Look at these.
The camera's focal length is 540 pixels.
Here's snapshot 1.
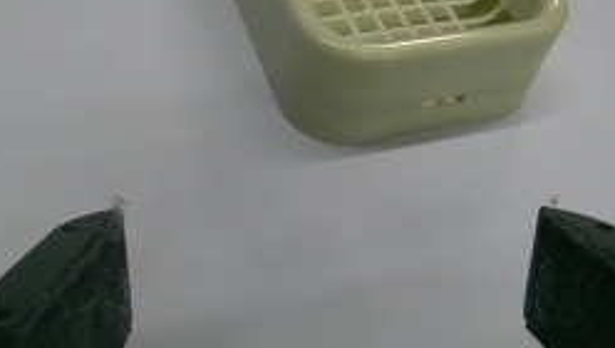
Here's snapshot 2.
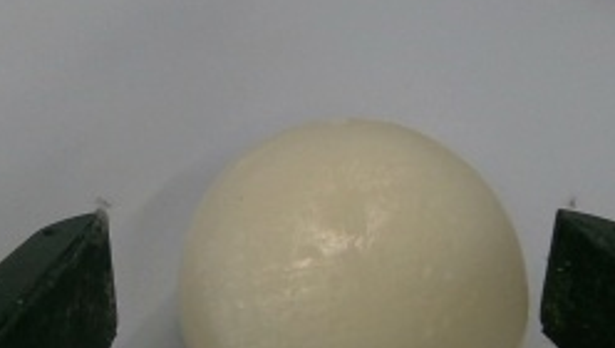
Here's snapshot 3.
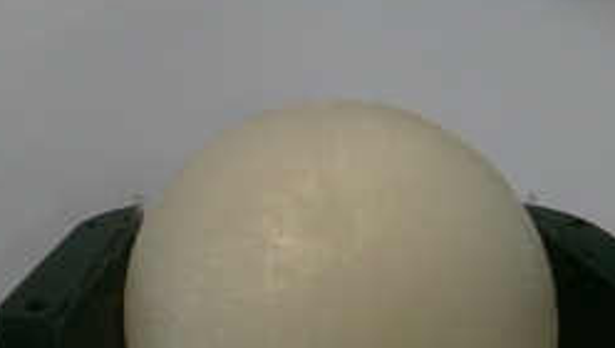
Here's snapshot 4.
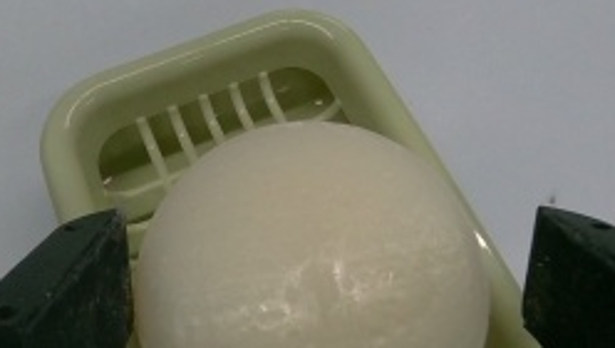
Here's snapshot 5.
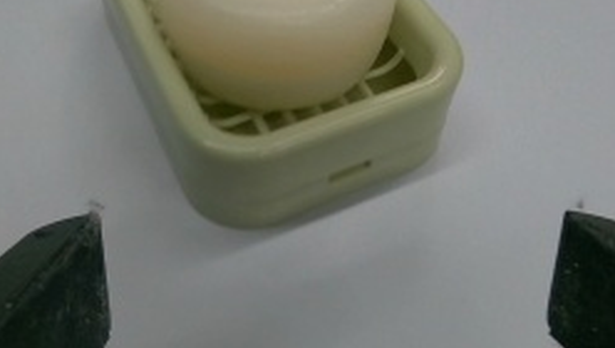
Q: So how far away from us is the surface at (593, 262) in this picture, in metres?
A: about 0.085 meters
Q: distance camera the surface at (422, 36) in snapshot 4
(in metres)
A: about 0.184 meters
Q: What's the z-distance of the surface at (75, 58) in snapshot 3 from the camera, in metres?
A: about 0.176 meters
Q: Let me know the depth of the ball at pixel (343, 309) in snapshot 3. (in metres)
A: about 0.068 meters
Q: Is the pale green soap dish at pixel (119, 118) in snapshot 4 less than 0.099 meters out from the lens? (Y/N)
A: N
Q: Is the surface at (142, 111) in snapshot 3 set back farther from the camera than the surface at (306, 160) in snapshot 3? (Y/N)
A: Y
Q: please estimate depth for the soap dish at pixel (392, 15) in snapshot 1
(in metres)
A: about 0.179 meters
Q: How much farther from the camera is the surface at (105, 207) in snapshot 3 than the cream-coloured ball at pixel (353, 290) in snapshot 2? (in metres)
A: 0.059 meters
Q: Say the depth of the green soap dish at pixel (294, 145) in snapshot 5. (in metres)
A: about 0.137 meters
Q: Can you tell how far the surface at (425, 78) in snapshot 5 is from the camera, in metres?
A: about 0.152 meters
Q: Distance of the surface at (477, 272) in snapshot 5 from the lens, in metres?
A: about 0.154 meters
